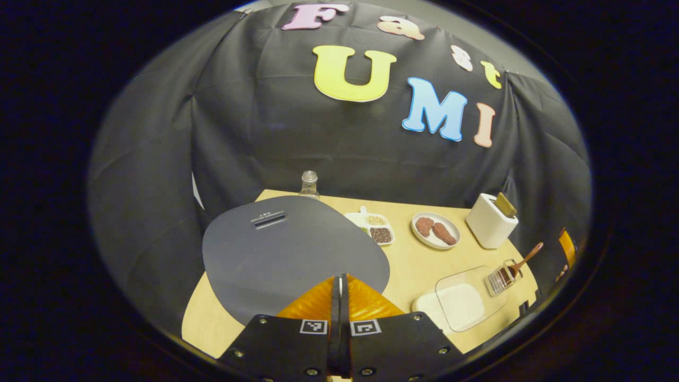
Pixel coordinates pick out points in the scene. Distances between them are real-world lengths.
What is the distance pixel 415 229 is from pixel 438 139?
18.89 inches

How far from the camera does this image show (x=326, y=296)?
9.9 cm

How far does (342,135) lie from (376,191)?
1.162 feet

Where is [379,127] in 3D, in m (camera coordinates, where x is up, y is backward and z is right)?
(0.312, -0.641, 0.163)

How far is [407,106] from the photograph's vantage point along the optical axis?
1.923ft

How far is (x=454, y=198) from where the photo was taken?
33.18 inches

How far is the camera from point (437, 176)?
76.4 centimetres

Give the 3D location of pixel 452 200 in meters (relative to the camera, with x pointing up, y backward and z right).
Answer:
(-0.052, -0.857, 0.680)

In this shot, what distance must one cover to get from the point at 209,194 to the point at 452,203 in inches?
52.36

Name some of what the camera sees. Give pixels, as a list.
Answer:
- rice cooker [294,254]

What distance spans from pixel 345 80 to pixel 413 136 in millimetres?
399

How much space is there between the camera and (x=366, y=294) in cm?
10.0

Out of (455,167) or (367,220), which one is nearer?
(367,220)

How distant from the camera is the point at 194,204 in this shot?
52.0 centimetres

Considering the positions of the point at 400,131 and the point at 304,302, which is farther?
the point at 400,131

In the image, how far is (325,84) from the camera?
0.529 metres

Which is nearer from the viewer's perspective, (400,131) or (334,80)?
(334,80)

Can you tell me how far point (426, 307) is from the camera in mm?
257
